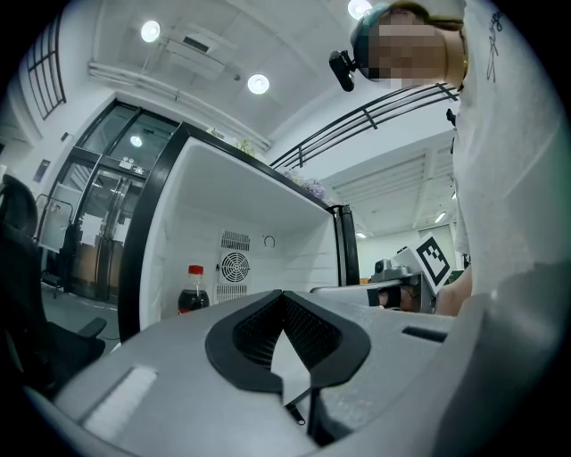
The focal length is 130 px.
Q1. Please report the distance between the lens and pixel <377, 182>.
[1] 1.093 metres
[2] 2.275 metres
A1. [2]

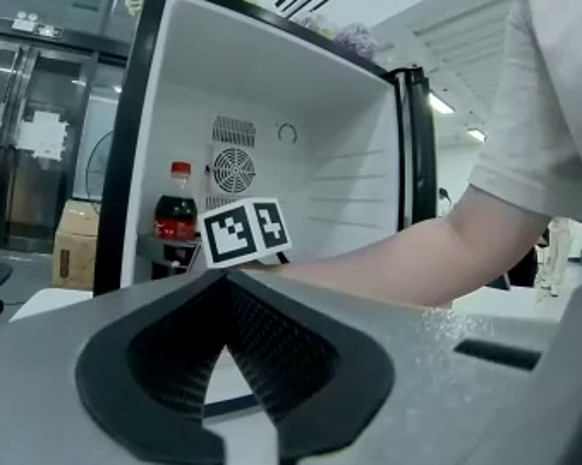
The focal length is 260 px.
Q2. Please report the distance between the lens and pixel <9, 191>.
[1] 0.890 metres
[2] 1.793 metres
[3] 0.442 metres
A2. [2]

